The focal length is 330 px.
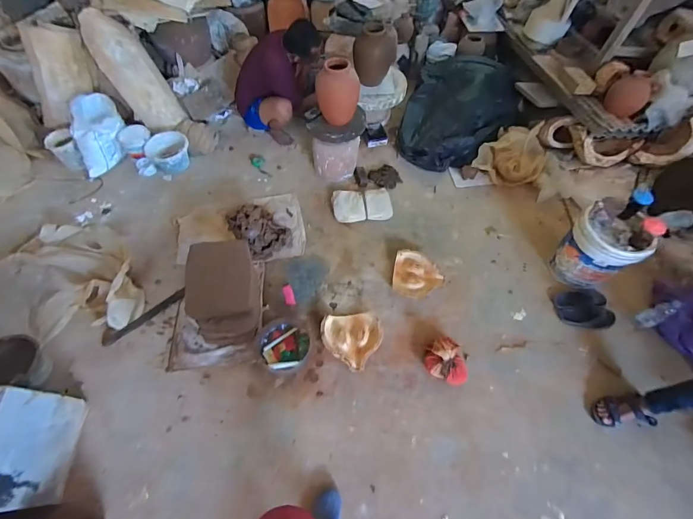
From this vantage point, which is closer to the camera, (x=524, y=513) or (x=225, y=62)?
(x=524, y=513)

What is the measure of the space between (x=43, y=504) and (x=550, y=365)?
2045 mm

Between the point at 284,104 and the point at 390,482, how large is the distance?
1931 mm

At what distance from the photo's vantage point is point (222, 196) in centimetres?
196.6

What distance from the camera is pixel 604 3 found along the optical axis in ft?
6.442

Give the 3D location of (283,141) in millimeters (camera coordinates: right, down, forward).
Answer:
(-418, -779, 2209)

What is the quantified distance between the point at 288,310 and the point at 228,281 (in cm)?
34.2

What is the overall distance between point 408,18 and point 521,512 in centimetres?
289.9

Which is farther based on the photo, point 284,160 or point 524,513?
point 284,160

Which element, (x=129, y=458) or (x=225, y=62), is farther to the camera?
(x=225, y=62)

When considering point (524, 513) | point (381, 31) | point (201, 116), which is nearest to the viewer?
point (524, 513)

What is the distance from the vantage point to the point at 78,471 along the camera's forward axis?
1.273m

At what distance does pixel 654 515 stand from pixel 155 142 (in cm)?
286.7

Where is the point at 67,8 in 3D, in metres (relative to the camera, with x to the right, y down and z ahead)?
(-1.566, -1.412, 1.876)

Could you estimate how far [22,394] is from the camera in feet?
3.697

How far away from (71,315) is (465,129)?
7.658 feet

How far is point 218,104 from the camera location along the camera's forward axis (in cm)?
228.4

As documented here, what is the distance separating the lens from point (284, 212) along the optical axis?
191.3 centimetres

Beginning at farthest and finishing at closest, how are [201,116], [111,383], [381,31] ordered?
[201,116], [381,31], [111,383]

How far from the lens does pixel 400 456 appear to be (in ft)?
4.285

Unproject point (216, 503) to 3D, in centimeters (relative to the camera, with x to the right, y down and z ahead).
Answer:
(-48.3, 90.4, 123.8)

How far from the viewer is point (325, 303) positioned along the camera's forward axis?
5.414 feet

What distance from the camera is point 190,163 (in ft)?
6.564
